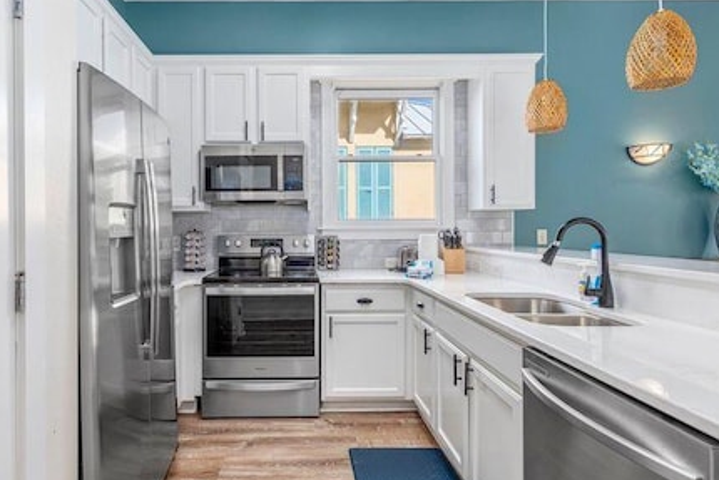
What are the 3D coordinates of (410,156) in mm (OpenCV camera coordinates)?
(372, -646, 3830)

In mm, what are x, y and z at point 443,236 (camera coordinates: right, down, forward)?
(582, -28, 3599)

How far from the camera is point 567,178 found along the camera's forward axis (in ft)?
13.1

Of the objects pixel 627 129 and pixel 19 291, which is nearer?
pixel 19 291

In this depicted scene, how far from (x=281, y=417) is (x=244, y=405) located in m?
0.24

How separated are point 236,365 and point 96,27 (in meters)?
2.06

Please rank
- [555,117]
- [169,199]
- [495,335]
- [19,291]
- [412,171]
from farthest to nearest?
[412,171] → [555,117] → [169,199] → [495,335] → [19,291]

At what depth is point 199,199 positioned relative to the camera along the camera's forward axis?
11.0 ft

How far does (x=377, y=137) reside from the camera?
151 inches

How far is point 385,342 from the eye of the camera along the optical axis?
3.19 metres

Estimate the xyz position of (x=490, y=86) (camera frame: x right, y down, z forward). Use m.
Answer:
(0.91, -1.09, 3.58)

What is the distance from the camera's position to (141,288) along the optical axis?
1883mm

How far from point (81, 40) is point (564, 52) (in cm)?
342

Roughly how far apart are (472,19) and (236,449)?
3.41m

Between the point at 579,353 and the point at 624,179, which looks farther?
the point at 624,179

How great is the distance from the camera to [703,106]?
4120mm

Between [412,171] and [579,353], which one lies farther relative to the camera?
[412,171]

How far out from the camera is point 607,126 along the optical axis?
4022 millimetres

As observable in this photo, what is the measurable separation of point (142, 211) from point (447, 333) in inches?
59.6

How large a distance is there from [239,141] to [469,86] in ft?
5.79

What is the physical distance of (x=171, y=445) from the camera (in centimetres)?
233

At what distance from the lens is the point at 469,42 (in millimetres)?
3819

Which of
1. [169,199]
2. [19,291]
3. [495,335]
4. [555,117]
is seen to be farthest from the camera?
[555,117]
